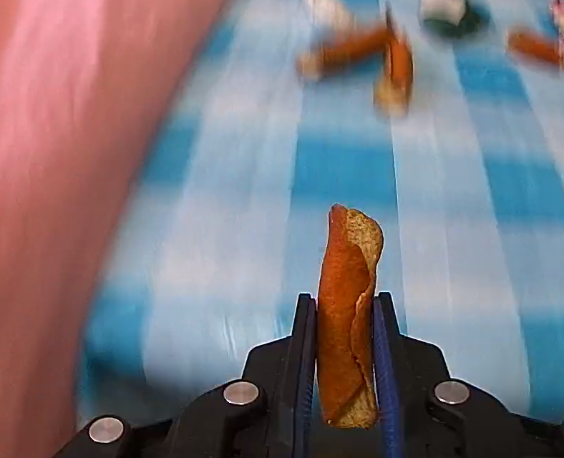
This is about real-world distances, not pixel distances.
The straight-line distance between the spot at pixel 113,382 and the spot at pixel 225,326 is 63 mm.
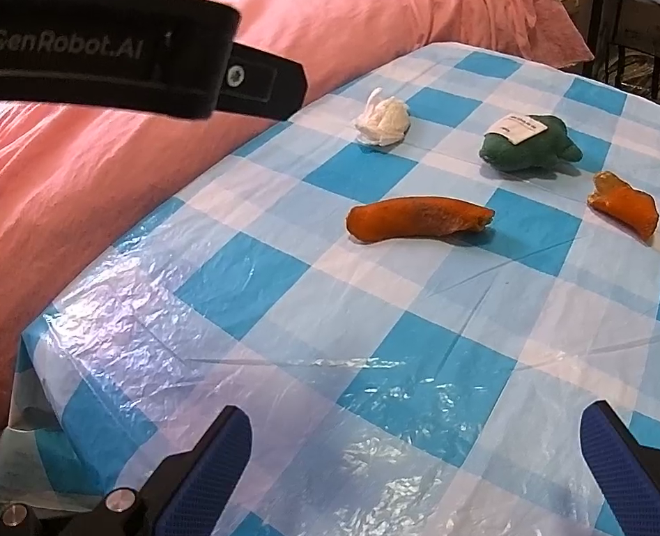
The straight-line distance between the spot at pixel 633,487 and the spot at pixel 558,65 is 788 mm.
